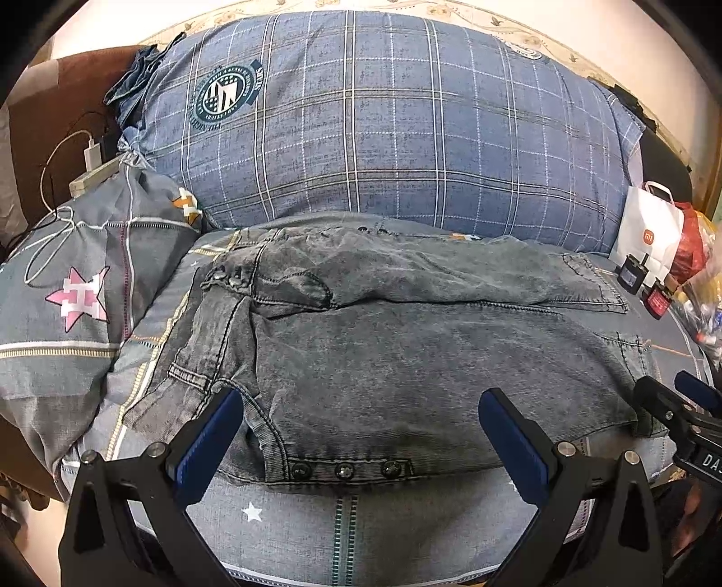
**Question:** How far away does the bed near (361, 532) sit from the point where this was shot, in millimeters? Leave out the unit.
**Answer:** 152

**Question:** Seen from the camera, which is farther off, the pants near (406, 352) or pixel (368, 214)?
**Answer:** pixel (368, 214)

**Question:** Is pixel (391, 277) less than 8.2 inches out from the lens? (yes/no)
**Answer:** No.

